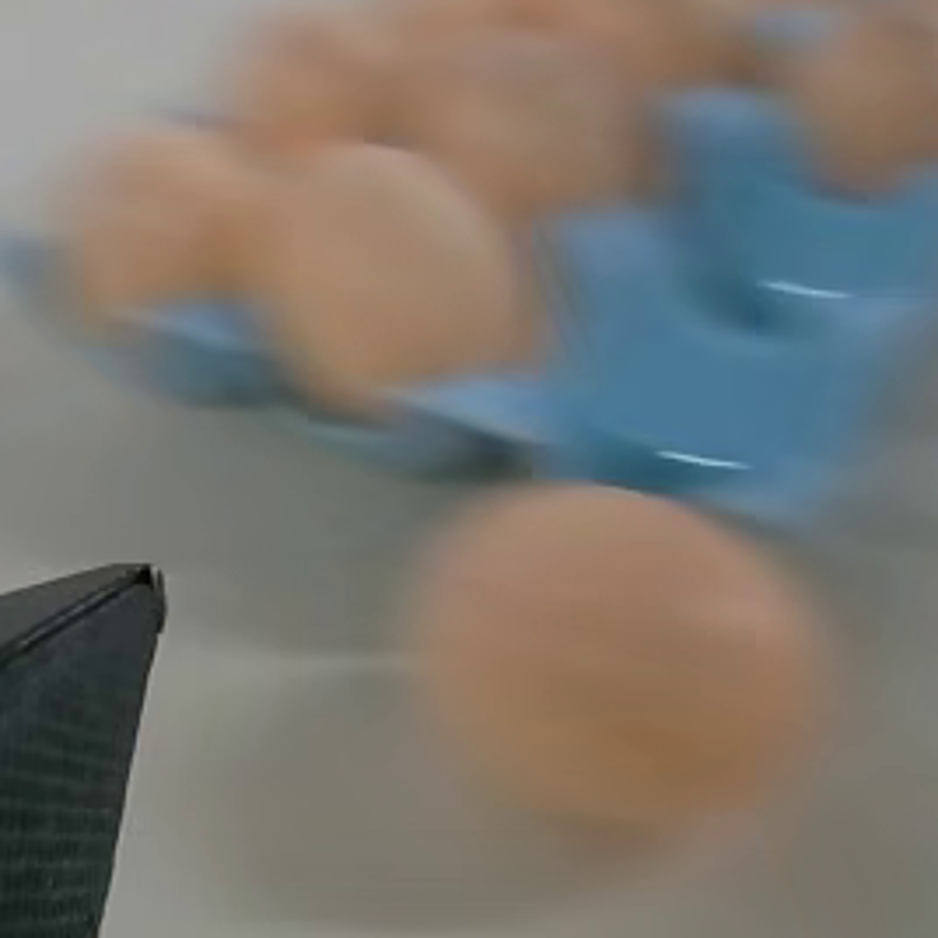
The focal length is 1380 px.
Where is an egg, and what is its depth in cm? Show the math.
Position in the image: (397, 285)
Edge pixels: (269, 331), (495, 218)
Size in pixels = sqrt((495 - 269)**2 + (331 - 218)**2) = 253 px
Real size ~ 4.1 cm
Depth = focal length * real size / size in pixels = 1380 * 4.1 / 253 = 22.4 cm
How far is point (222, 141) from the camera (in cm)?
24.0
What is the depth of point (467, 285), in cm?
20.9
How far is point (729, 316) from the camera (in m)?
0.224
